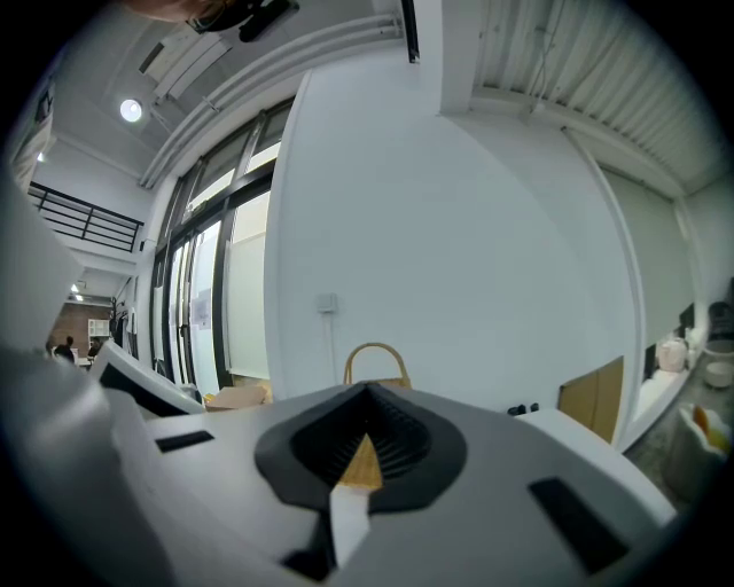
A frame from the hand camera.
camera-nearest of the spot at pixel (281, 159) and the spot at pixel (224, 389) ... the spot at pixel (224, 389)
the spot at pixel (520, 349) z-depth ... 57.1 cm
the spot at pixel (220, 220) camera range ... 141.9 cm
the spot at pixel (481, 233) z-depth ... 66.5 cm
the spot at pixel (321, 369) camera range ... 74.7 cm
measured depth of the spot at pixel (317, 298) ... 77.0 cm
